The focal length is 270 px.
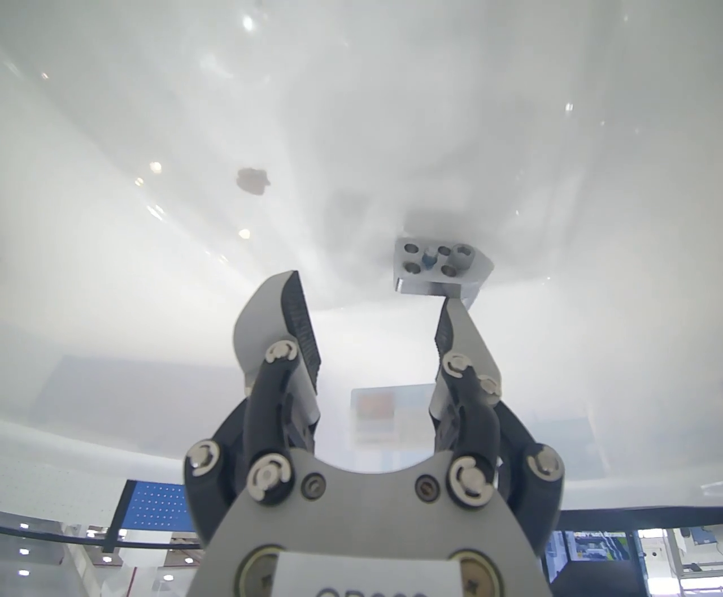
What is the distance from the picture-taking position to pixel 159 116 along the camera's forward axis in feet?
0.28

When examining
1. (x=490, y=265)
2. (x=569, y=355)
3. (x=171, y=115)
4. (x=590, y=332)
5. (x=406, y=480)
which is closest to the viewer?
(x=406, y=480)

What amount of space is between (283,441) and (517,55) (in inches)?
4.73

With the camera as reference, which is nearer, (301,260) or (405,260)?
(405,260)

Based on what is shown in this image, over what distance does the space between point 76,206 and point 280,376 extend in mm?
127

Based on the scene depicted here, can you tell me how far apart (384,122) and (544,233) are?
83mm

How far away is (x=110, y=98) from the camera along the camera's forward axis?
81mm

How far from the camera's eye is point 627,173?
0.09 metres

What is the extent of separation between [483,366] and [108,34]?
0.15 metres

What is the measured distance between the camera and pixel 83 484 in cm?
122.3

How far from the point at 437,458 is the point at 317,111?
106mm

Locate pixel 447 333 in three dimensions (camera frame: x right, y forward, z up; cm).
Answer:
(3.7, 11.1, -1.4)

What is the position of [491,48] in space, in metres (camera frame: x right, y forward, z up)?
(0.036, 0.067, 0.067)

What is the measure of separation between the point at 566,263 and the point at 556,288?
0.02 metres

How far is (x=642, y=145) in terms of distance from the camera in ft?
0.27

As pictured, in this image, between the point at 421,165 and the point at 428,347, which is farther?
the point at 428,347

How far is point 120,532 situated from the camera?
4.162ft

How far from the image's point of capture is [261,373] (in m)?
0.09

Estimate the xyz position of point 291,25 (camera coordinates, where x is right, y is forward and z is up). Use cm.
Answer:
(-1.8, 6.7, 7.2)

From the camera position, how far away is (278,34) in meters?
0.07

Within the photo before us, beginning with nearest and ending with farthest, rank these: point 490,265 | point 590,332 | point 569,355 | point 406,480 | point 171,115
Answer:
point 406,480 < point 171,115 < point 490,265 < point 590,332 < point 569,355

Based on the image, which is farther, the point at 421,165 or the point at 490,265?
the point at 490,265

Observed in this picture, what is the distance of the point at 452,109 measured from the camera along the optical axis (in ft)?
0.27
